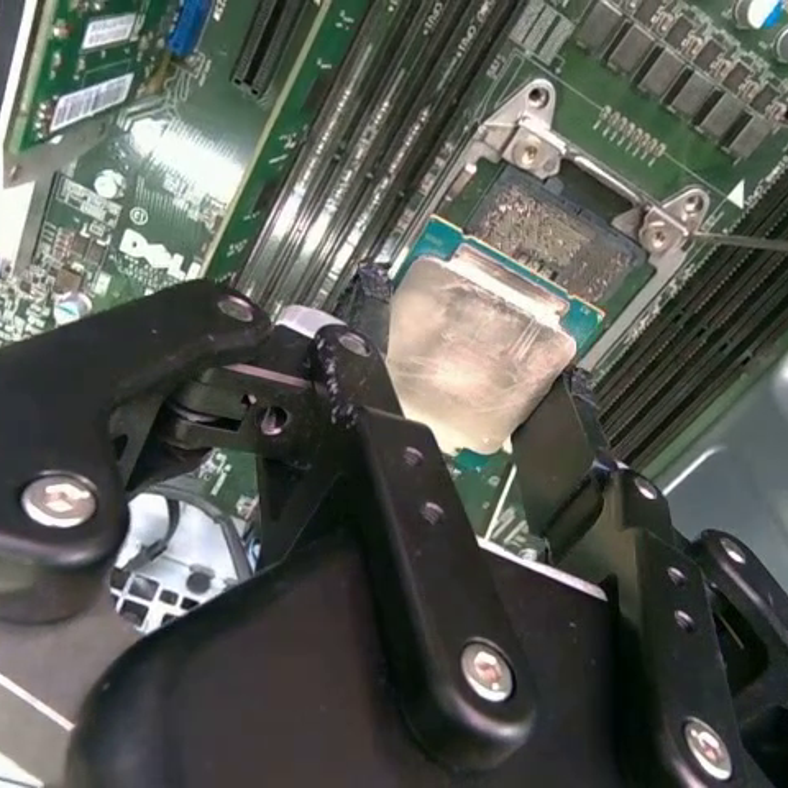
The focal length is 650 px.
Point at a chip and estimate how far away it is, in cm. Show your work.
Location: (478, 337)
Opposite edges: (391, 304), (545, 393)
Size in pixels = √((545 - 391)² + (393 - 304)²) = 178 px
Real size ≈ 4.1 cm
Depth = focal length × real size / size in pixels = 650 × 4.1 / 178 = 15.0 cm
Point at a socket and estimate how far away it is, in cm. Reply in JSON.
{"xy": [565, 222], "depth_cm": 18.9}
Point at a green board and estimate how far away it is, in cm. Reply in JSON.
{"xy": [148, 212], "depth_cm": 19.2}
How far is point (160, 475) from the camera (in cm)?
9.5
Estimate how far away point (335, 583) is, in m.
0.071
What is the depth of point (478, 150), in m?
0.180
